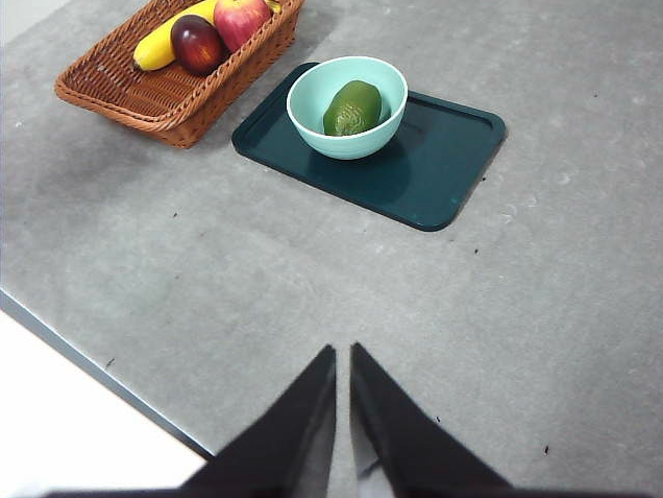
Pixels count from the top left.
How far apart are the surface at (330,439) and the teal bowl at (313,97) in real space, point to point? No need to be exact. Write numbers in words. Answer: forty-three centimetres
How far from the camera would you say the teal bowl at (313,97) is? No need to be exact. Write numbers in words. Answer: forty-eight centimetres
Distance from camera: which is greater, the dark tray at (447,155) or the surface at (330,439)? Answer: the dark tray at (447,155)
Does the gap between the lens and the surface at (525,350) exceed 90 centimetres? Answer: no
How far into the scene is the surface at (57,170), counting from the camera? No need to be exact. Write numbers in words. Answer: fifty-five centimetres
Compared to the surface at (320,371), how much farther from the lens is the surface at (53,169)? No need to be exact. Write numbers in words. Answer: forty-five centimetres
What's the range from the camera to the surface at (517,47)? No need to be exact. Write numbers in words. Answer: fifty-six centimetres
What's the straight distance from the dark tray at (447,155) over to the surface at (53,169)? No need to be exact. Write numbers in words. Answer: forty-four centimetres
